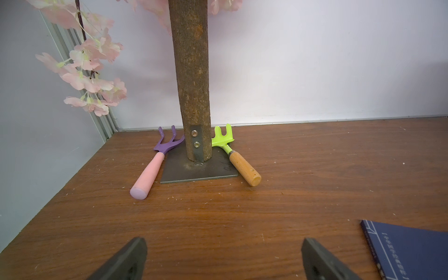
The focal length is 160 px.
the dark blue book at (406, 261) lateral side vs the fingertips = right
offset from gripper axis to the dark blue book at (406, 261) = right: 208mm, down: 101mm
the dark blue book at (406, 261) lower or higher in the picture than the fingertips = lower
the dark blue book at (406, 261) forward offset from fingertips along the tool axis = 40mm
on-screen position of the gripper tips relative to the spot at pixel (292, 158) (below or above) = below
